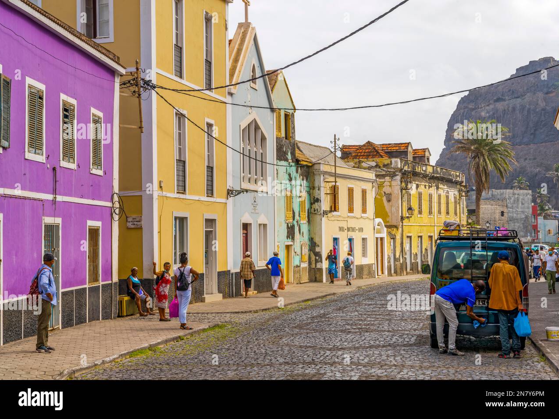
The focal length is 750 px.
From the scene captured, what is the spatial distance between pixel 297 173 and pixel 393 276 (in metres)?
14.7

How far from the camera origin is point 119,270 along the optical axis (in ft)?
71.6

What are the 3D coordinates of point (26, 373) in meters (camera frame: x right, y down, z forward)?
(-3.51, 2.28, 10.38)

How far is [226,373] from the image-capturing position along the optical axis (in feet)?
35.0

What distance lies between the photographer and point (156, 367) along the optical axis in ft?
37.9

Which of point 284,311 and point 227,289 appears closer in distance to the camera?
point 284,311

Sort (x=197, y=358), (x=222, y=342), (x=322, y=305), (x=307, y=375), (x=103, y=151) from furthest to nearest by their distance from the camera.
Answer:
(x=322, y=305), (x=103, y=151), (x=222, y=342), (x=197, y=358), (x=307, y=375)

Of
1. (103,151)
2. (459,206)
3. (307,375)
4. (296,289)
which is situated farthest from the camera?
(459,206)

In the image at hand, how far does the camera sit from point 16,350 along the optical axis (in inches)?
500

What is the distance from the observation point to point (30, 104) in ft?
48.7

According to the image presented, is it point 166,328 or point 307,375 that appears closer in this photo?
point 307,375

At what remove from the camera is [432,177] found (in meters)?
57.1

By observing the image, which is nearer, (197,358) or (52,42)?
(197,358)

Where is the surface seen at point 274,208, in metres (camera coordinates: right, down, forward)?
(-0.23, -0.05, 32.97)

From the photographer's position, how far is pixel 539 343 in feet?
43.7

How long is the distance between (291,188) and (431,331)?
24.5 m

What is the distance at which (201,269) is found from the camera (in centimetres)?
2471

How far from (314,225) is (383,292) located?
953 centimetres

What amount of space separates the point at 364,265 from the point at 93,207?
29.2 m

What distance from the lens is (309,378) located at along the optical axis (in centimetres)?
1013

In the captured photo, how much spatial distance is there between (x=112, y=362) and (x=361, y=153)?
143 ft

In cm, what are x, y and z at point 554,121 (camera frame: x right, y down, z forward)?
(1316, -420, 3559)
